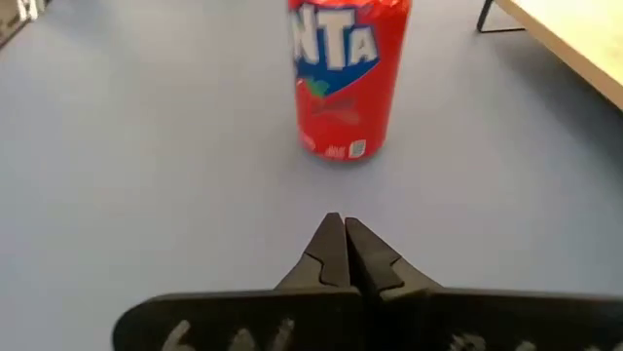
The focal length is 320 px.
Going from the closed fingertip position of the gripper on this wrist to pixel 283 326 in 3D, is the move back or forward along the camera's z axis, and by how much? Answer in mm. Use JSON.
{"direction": "back", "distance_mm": 73}

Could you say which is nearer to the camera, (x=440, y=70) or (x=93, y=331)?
(x=93, y=331)

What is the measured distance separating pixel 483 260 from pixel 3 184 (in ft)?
1.083

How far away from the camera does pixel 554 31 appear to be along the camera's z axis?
26.3cm

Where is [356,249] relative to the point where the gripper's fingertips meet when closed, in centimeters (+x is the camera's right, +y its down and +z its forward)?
(0.0, 0.0, -3.0)

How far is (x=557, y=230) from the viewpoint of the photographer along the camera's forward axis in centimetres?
19.6

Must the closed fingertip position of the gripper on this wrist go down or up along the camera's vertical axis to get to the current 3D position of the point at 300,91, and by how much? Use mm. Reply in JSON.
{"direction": "up", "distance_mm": 71}

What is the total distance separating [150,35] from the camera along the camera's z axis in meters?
0.368

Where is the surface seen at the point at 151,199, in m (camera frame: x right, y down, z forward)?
(-0.112, 0.016, 0.216)

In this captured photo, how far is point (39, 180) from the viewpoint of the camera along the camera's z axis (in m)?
0.228

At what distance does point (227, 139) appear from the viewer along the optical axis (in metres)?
0.251

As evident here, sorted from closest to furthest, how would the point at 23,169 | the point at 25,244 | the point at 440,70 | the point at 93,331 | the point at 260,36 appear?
the point at 93,331 → the point at 25,244 → the point at 23,169 → the point at 440,70 → the point at 260,36

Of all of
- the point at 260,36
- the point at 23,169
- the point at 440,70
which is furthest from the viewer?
the point at 260,36

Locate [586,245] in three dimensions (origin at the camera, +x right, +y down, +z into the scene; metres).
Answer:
(0.166, 0.042, 0.190)

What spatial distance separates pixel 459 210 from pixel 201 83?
252 mm

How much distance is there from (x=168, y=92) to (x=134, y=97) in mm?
31

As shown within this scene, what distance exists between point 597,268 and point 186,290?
0.772 feet

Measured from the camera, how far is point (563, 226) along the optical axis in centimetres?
19.8

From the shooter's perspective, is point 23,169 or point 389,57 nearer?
point 389,57

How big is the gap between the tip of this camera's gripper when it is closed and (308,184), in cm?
11.4

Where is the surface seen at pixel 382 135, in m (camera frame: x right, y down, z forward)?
(0.048, -0.029, 0.222)

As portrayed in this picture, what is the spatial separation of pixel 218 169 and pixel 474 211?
0.180 m

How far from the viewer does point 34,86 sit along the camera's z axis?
305 millimetres

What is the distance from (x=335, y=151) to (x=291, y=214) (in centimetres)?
5.2

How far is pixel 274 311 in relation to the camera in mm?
35

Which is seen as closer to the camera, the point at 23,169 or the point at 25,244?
the point at 25,244

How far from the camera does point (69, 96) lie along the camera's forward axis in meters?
0.293
